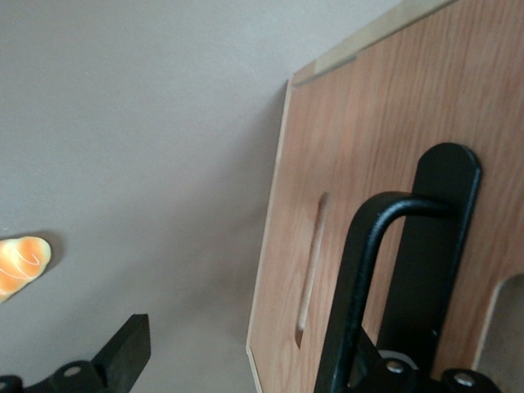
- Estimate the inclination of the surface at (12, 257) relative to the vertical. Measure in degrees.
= 74
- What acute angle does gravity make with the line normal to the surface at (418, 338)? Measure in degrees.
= 82
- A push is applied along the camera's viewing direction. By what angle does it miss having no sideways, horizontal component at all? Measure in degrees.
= 17
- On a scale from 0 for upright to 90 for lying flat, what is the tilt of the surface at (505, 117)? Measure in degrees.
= 4
